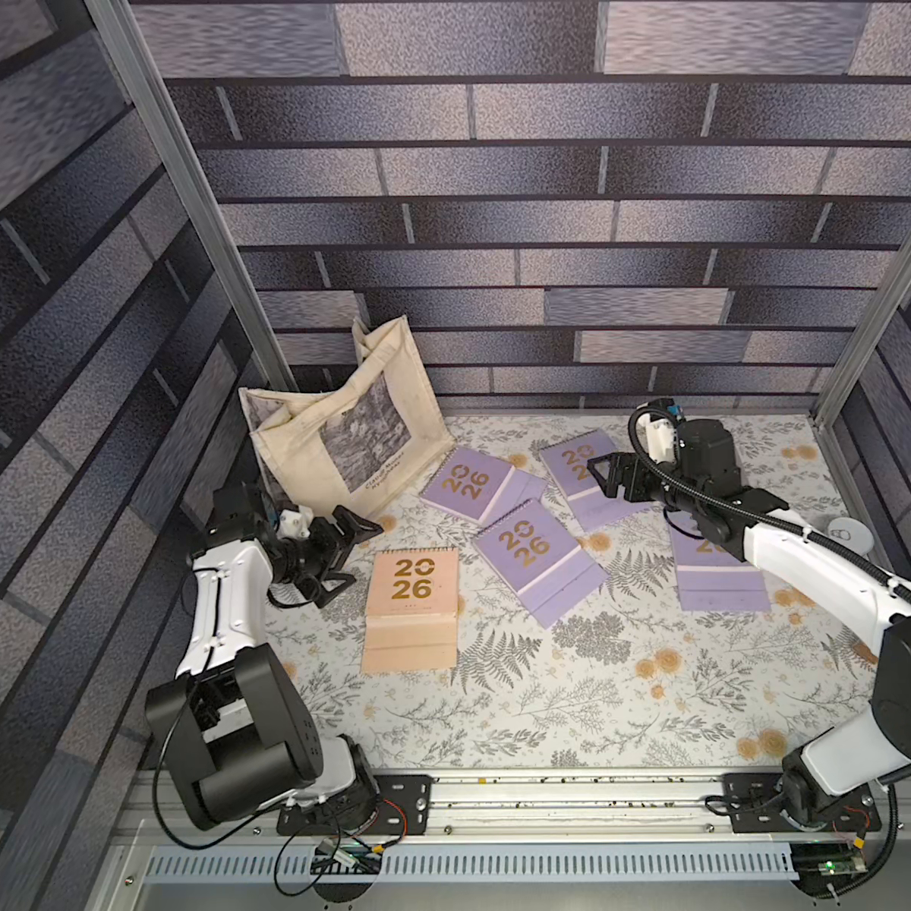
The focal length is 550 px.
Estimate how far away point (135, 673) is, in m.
0.772
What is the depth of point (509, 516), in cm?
104.7
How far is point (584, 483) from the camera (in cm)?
109.7
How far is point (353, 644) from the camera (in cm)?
90.5
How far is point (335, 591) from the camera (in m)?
0.803
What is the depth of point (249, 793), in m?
0.432
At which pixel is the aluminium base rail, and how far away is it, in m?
(424, 821), 0.744 m
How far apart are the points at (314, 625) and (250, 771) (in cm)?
51.0
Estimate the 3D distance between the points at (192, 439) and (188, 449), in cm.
1.8
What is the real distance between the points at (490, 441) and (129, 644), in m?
0.700
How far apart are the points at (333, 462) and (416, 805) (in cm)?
53.9
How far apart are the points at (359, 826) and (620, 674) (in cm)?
42.0
